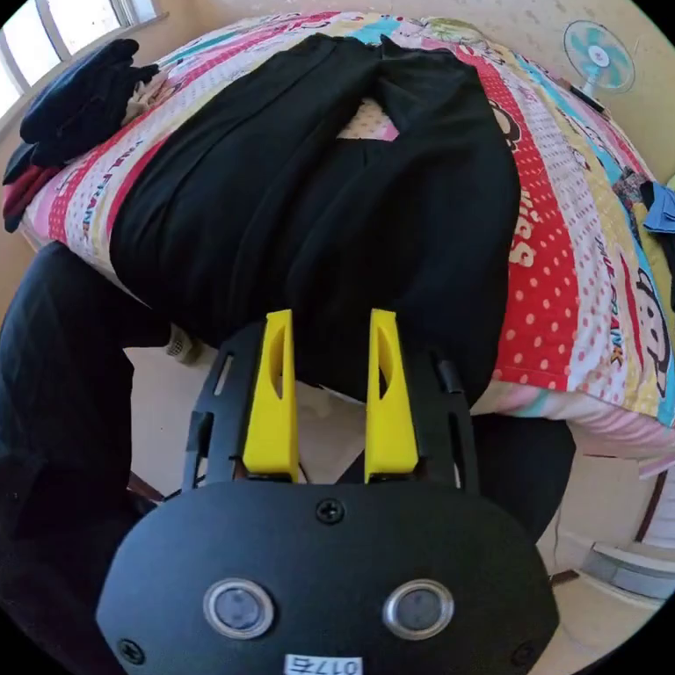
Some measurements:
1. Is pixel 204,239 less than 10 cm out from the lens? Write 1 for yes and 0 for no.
0
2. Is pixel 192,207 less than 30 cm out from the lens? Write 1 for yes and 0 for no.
1
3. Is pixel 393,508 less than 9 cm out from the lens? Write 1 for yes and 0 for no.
1
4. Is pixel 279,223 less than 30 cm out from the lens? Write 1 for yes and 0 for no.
1
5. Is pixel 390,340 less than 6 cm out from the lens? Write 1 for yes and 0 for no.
0
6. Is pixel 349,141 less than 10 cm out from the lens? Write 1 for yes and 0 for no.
0
